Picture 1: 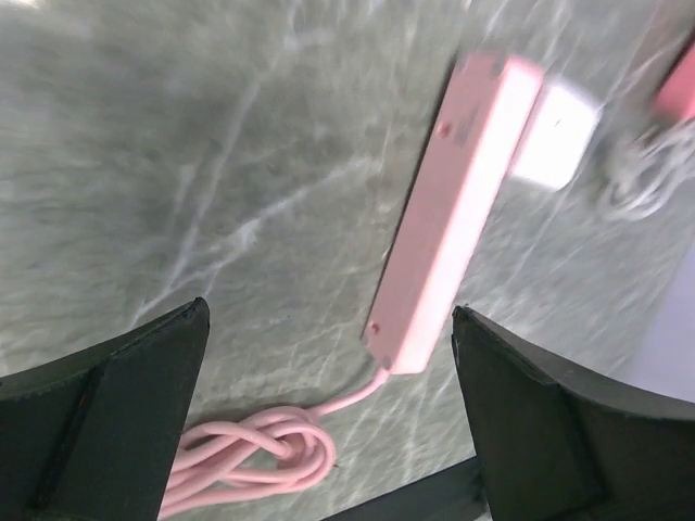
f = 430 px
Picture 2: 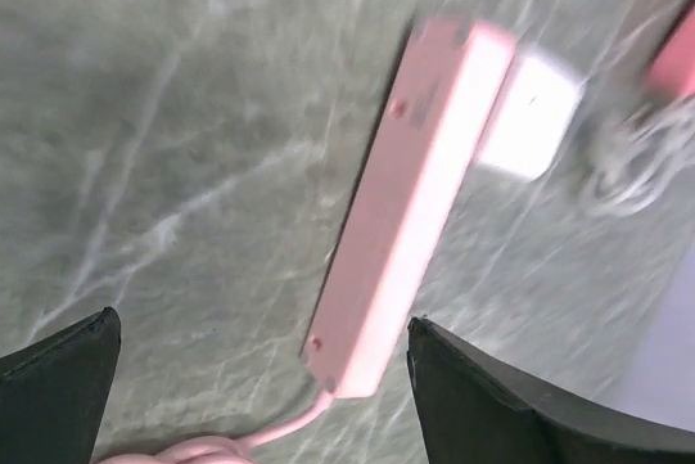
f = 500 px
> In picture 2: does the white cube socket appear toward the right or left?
Right.
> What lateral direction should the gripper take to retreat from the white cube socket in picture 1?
Left.
